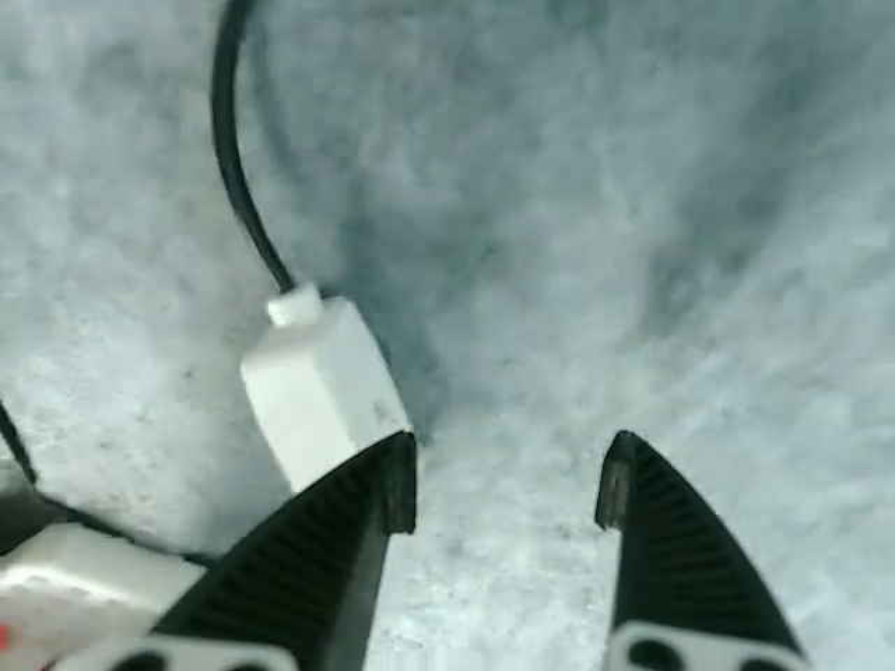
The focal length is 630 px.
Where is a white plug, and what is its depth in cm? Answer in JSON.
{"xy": [322, 390], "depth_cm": 13.1}
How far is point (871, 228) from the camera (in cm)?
12.5
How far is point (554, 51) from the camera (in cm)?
11.4
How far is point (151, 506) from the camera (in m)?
0.175
